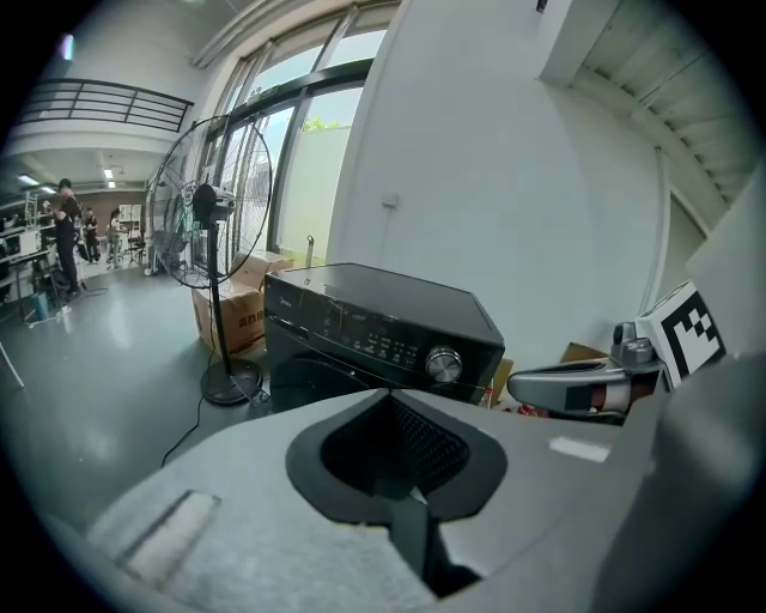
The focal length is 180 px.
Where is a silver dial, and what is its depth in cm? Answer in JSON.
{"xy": [443, 363], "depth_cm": 30.6}
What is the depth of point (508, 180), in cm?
77.5
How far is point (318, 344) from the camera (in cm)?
40.0
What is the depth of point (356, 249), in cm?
113.8
